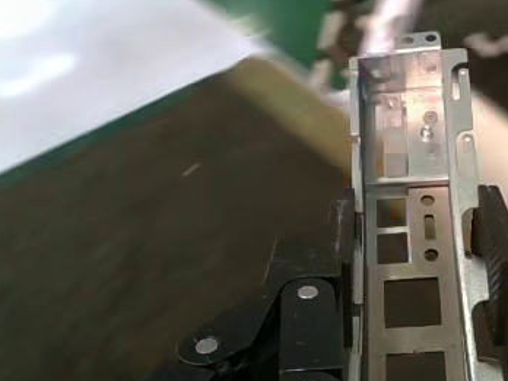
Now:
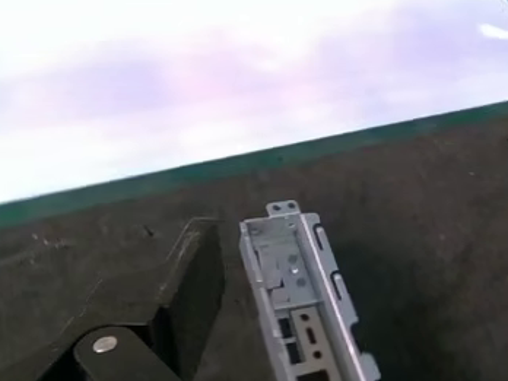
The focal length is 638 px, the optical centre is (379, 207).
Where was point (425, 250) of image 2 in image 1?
[85, 268]
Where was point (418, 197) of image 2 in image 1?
[69, 218]
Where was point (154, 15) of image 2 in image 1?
out of view
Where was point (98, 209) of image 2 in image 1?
out of view
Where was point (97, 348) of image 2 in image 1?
on the gripper
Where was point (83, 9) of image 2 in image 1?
out of view
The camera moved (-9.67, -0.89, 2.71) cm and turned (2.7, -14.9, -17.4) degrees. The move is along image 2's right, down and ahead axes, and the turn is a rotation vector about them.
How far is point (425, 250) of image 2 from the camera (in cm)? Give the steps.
Same point in image 1: (85, 268)
Lens distortion: small
Without the rotation = (85, 268) rotated by (-2.7, 14.9, 17.4) degrees = (257, 232)
Shift in x = 257 - 425 = -168 px
Pixels from centre = 257 - 379 = -122 px
Depth = (focal length * move right - pixels from centre * move ahead) / shift = (638 * (-9.67) - (-122) * 2.71) / (-168) = (-6169.46 - (-330.62)) / (-168) = -5838.84 / (-168) = 34.8 cm
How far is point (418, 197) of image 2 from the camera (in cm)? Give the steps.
Same point in image 1: (69, 218)
Lens distortion: small
Without the rotation = (69, 218) rotated by (-2.7, 14.9, 17.4) degrees = (258, 184)
Shift in x = 258 - 418 = -160 px
Pixels from centre = 258 - 379 = -121 px
Depth = (focal length * move right - pixels from centre * move ahead) / shift = (638 * (-9.67) - (-121) * 2.71) / (-160) = (-6169.46 - (-327.91)) / (-160) = -5841.55 / (-160) = 36.5 cm
